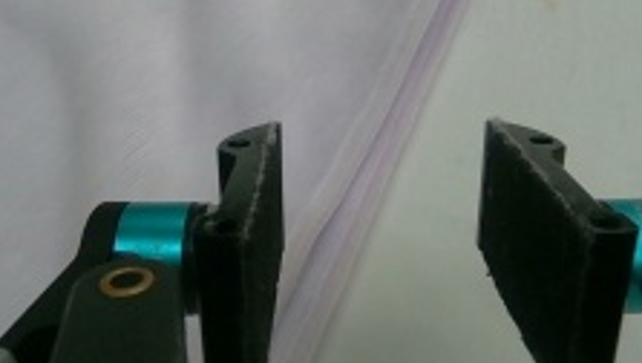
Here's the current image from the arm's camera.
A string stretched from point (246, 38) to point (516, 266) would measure 0.136 m.
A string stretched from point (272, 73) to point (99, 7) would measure 0.073 m.
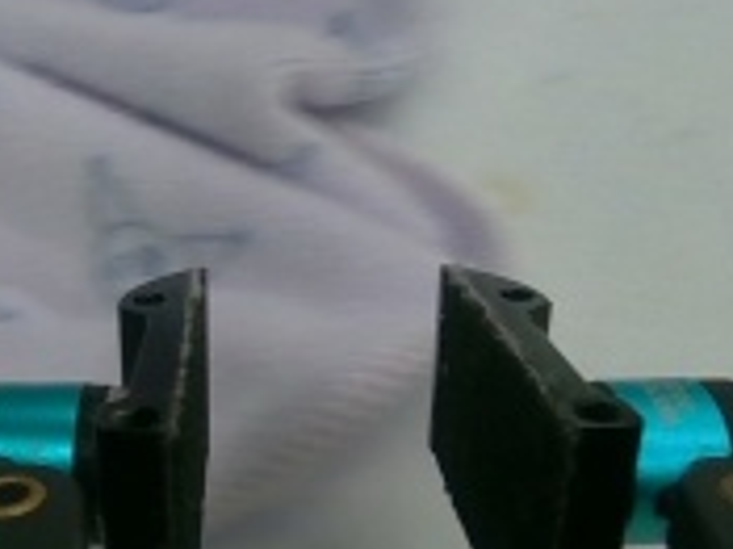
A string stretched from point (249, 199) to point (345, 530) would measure 0.055 m.
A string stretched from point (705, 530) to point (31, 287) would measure 0.115 m.
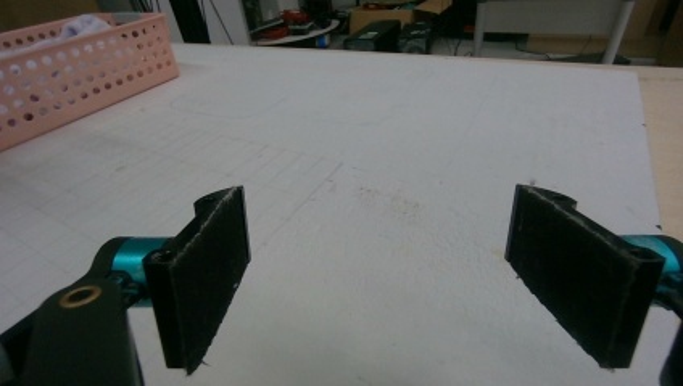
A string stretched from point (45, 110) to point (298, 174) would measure 0.329 m.
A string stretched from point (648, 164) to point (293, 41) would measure 2.362 m.
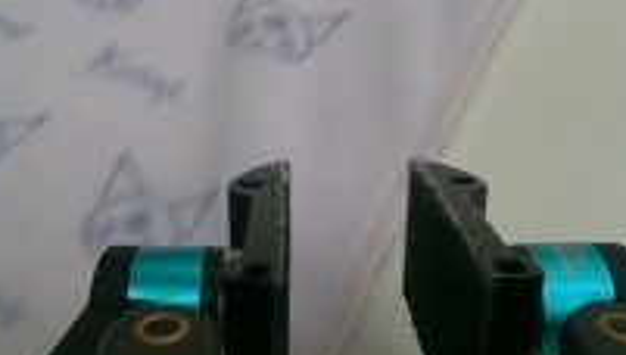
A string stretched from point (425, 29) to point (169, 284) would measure 0.104 m.
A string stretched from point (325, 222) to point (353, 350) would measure 0.027 m.
